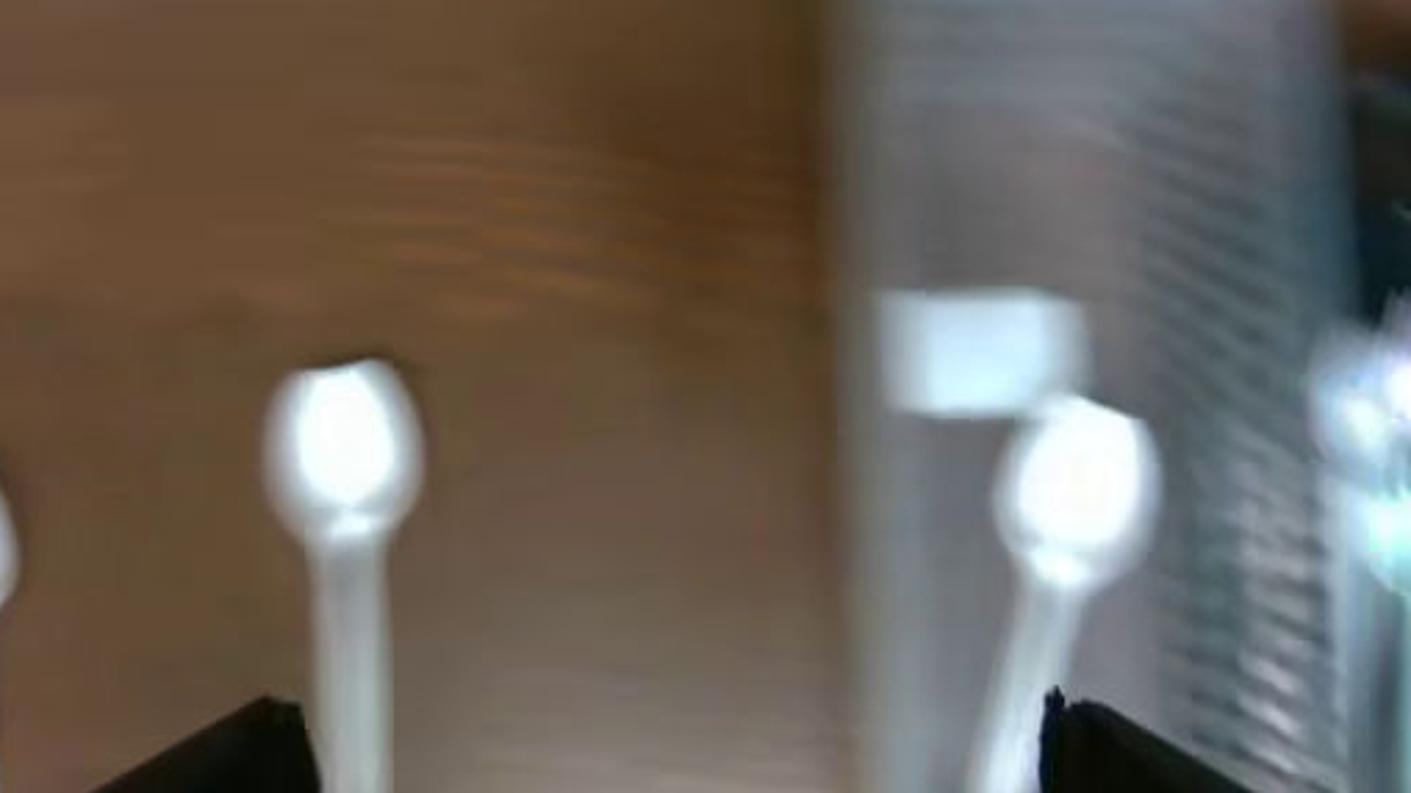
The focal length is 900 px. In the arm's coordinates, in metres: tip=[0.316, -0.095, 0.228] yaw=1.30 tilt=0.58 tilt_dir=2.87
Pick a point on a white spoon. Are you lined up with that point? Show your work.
White spoon: pixel (342, 431)
Going straight down, the gripper lands at: (662, 602)
Gap right in the picture ≈ -0.122 m
Gap up in the picture ≈ 0.063 m
Picture right, in the arm's axes = (cos(yaw), sin(yaw)) = (cos(1.30), sin(1.30)) = (0.267, 0.964)
Picture up, in the arm's axes = (-sin(yaw), cos(yaw)) = (-0.964, 0.267)
Move = gap right × picture right + gap up × picture up = -0.122 × (0.267, 0.964) + 0.063 × (-0.964, 0.267) = (-0.093, -0.101) m
Goal = tip + move = (0.316, -0.095) + (-0.093, -0.101) = (0.223, -0.196) m
Distance to move = √((-0.093)² + (-0.101)²) = 0.137 m
Lined up (within 0.02 m)? 0.137 ≥ 0.02, so no
